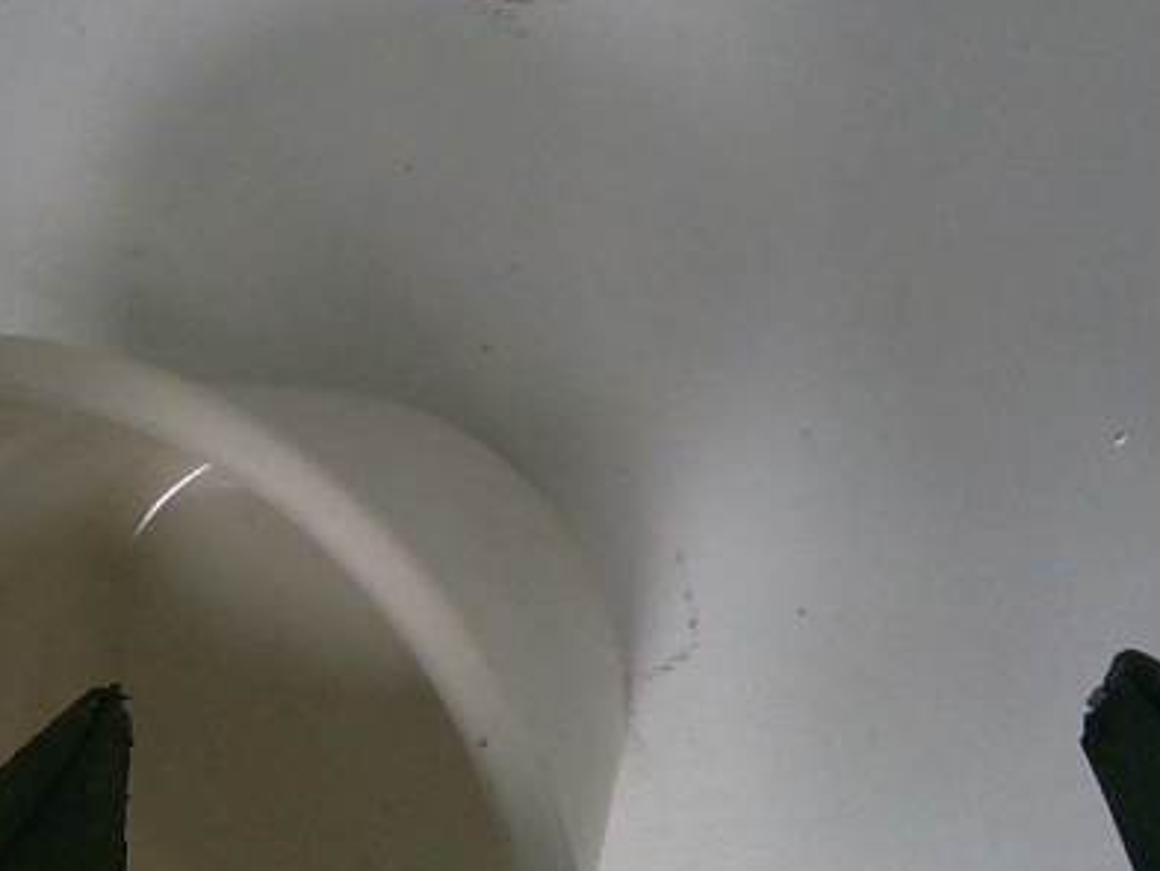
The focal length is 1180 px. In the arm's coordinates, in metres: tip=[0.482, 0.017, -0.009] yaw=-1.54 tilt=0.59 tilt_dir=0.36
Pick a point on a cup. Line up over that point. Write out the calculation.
Cup: pixel (408, 565)
Spot straight below the gripper: (558, 694)
Offset right in the picture ~ -0.008 m
Offset up in the picture ~ 0.012 m
Picture right, in the arm's axes = (cos(yaw), sin(yaw)) = (cos(-1.54), sin(-1.54)) = (0.031, -1.000)
Picture up, in the arm's axes = (-sin(yaw), cos(yaw)) = (1.000, 0.031)
Move = offset right * picture right + offset up * picture up = -0.008 * (0.031, -1.000) + 0.012 * (1.000, 0.031) = (0.012, 0.008) m
New position = tip + move = (0.482, 0.017) + (0.012, 0.008) = (0.494, 0.025) m
Length of the move = sqrt(0.012**2 + 0.008**2) = 0.014 m
Lined up to begin with (within 0.02 m)? 0.014 < 0.02, so yes
